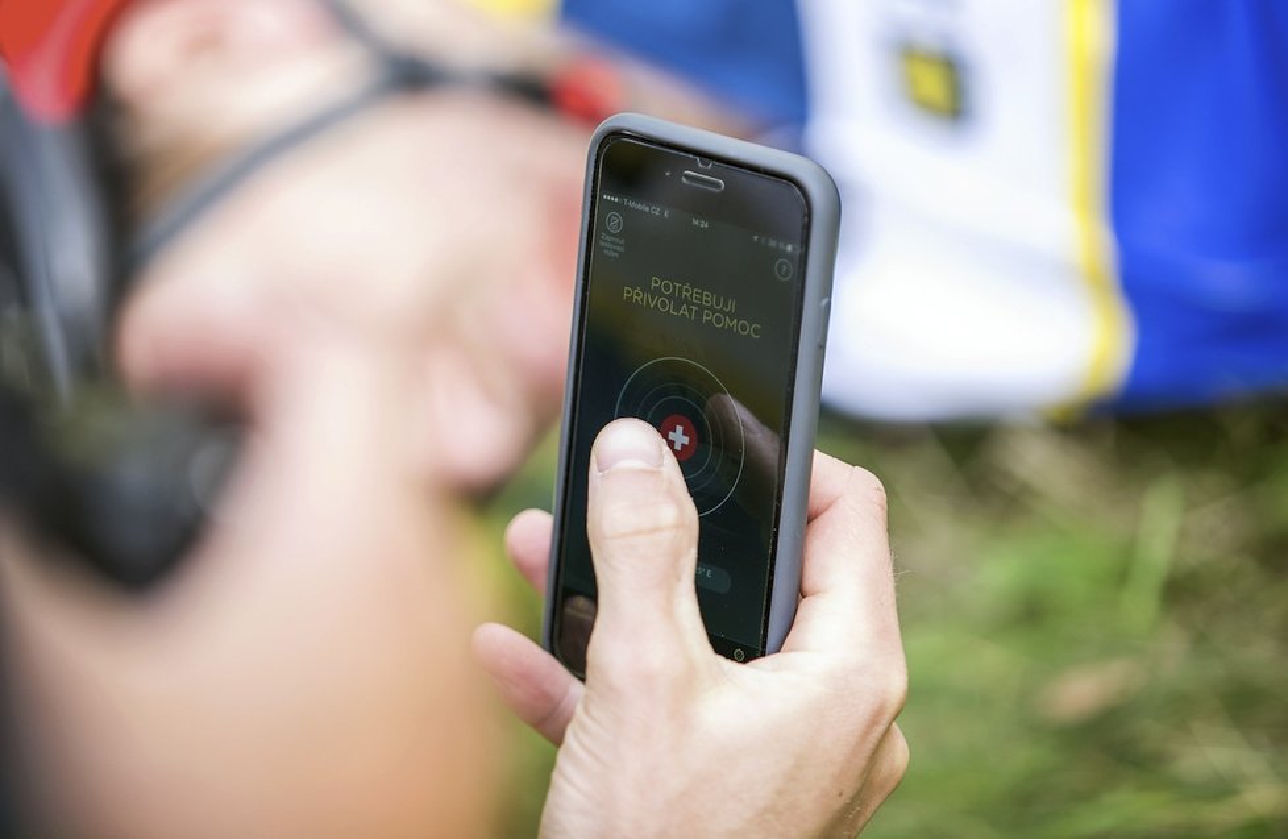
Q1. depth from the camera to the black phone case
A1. About 0.49 m

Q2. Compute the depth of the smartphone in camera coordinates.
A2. About 0.51 m

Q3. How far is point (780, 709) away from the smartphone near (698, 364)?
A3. About 0.09 m

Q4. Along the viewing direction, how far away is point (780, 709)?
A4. About 0.46 m

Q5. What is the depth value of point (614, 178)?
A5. About 0.51 m

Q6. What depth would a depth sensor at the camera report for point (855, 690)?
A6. About 0.47 m

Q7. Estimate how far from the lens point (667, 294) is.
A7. About 0.51 m

